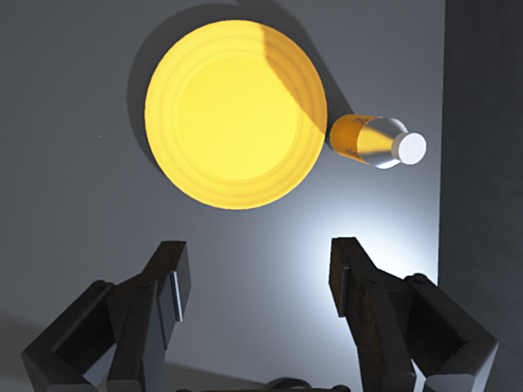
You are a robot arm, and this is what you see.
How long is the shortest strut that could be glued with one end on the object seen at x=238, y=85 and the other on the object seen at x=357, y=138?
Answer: roughly 0.008 m
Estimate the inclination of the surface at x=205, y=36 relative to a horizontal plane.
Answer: roughly 23 degrees
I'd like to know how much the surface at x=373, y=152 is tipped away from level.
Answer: roughly 64 degrees
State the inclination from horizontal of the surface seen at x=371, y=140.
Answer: roughly 64 degrees
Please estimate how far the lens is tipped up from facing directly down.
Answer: roughly 21 degrees
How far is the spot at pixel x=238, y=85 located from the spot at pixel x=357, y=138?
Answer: roughly 0.155 m
